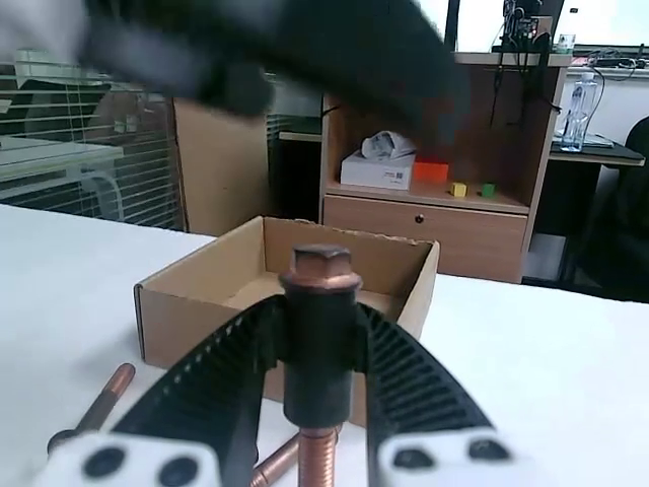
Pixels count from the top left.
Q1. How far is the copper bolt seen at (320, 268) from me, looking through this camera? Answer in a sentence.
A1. In this image, the depth of the copper bolt seen at (320, 268) is roughly 11.7 cm.

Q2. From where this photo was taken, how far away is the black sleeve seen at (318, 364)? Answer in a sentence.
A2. Seen from the camera, the black sleeve seen at (318, 364) lies at a depth of 12.3 cm.

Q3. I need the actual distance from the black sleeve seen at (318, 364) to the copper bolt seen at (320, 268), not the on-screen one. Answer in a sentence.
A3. The distance separating the black sleeve seen at (318, 364) and the copper bolt seen at (320, 268) is roughly 2.7 cm.

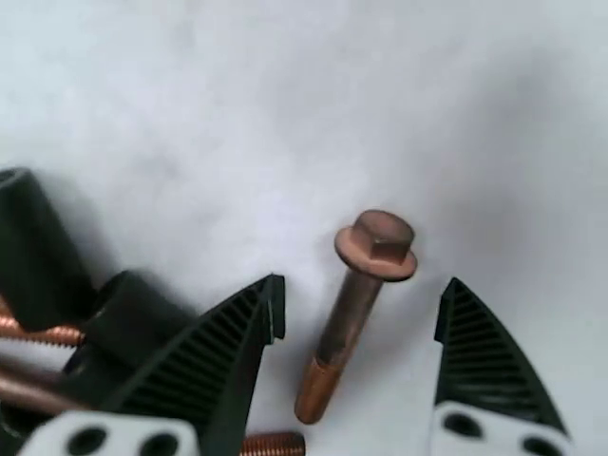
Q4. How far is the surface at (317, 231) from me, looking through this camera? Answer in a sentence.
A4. In this image, the depth of the surface at (317, 231) is roughly 11.7 cm.

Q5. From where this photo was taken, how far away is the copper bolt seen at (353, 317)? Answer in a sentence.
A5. Seen from the camera, the copper bolt seen at (353, 317) lies at a depth of 11.4 cm.

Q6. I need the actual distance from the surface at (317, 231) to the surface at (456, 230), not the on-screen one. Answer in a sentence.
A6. The distance separating the surface at (317, 231) and the surface at (456, 230) is roughly 3.9 cm.

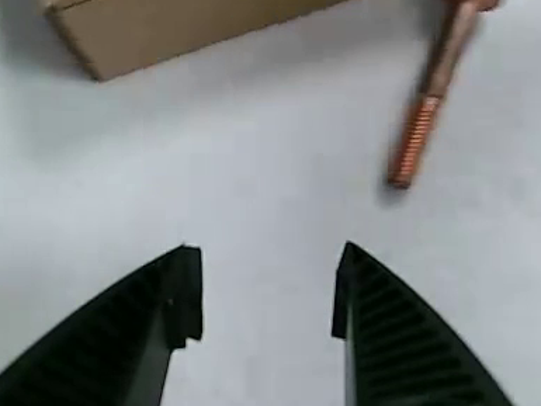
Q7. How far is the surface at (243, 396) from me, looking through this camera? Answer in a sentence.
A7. In this image, the depth of the surface at (243, 396) is roughly 19.7 cm.

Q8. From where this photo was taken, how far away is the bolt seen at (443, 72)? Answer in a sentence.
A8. Seen from the camera, the bolt seen at (443, 72) lies at a depth of 20.8 cm.

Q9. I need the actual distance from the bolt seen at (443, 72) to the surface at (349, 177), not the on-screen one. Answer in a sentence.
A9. The distance separating the bolt seen at (443, 72) and the surface at (349, 177) is roughly 4.6 cm.

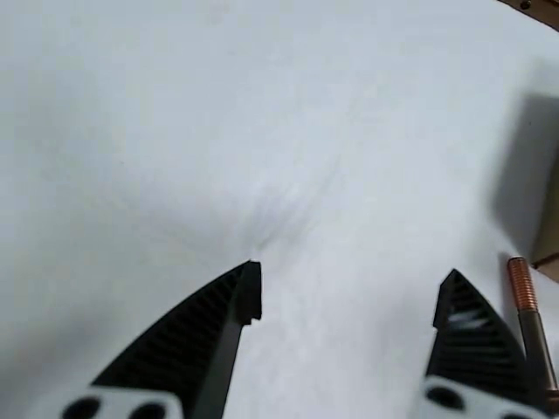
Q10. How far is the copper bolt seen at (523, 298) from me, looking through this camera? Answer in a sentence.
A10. In this image, the depth of the copper bolt seen at (523, 298) is roughly 19.9 cm.

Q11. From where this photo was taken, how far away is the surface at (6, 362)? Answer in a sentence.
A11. Seen from the camera, the surface at (6, 362) lies at a depth of 15.4 cm.

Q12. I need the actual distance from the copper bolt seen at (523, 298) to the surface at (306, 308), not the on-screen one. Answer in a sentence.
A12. The distance separating the copper bolt seen at (523, 298) and the surface at (306, 308) is roughly 11.1 cm.

